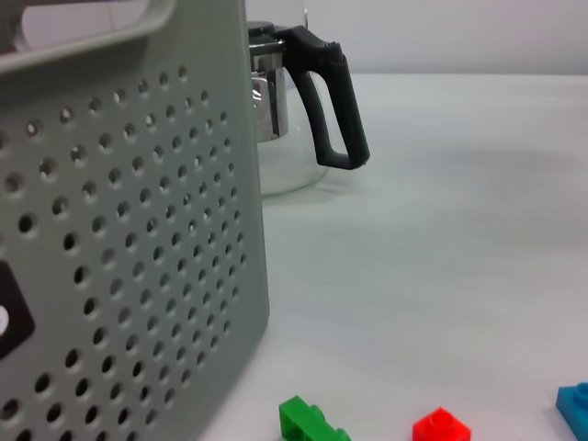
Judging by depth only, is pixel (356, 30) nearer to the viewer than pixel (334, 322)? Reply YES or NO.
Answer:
NO
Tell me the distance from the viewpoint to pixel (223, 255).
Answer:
Depth: 8.7 inches.
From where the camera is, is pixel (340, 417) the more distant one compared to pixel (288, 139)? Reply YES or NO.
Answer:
NO
